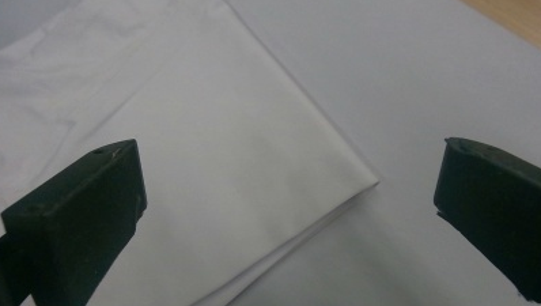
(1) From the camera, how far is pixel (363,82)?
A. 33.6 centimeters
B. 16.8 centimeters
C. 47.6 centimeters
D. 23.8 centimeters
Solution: B. 16.8 centimeters
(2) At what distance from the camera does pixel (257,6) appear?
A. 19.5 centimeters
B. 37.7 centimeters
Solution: A. 19.5 centimeters
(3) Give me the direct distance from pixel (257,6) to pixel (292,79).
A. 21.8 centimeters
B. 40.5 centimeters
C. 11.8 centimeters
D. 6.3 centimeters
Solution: D. 6.3 centimeters
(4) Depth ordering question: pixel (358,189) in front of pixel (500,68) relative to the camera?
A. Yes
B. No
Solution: A. Yes
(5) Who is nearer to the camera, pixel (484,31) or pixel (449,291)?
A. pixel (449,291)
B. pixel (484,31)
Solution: A. pixel (449,291)
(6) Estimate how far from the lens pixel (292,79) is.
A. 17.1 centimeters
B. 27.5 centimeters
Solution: A. 17.1 centimeters
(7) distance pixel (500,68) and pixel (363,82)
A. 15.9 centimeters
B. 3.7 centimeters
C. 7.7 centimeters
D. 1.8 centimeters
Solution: C. 7.7 centimeters
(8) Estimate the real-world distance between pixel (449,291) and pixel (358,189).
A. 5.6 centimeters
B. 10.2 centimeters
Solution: A. 5.6 centimeters
